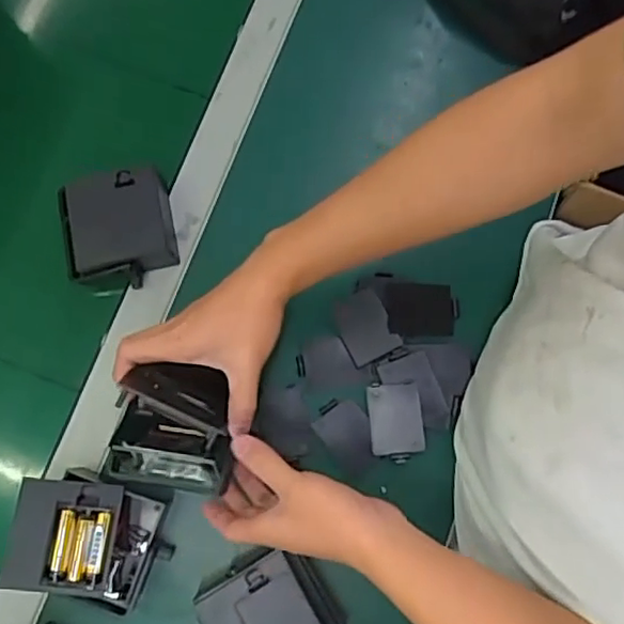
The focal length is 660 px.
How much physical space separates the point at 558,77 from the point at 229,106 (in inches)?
14.12

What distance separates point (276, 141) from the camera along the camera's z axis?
0.625 meters

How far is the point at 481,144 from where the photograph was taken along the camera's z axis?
406mm

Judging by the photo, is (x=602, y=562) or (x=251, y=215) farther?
(x=251, y=215)

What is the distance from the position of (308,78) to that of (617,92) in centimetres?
35.0

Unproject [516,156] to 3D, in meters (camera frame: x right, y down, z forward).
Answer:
(0.124, -0.094, 0.402)

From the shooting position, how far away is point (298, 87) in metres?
0.642

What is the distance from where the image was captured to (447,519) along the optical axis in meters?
0.576

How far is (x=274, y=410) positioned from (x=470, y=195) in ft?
0.866

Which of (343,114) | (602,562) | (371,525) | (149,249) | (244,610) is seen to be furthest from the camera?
(343,114)

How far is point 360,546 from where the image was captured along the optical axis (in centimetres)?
41.8

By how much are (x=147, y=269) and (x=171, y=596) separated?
0.280 m

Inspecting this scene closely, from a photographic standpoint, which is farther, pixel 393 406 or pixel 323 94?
pixel 323 94

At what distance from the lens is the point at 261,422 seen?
578 millimetres

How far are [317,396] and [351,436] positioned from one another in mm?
45

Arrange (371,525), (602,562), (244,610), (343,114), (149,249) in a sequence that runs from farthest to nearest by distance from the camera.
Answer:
(343,114)
(149,249)
(244,610)
(371,525)
(602,562)

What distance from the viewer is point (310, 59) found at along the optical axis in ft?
2.123

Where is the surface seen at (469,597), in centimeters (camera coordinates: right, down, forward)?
(9.1, 16.5, 38.3)

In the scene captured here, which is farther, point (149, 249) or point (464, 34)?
point (464, 34)

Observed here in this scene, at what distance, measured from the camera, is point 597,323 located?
1.143 feet

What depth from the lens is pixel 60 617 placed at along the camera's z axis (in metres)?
0.550

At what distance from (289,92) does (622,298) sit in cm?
40.7

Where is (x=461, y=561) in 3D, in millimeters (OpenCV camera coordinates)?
(91, 153, 407)
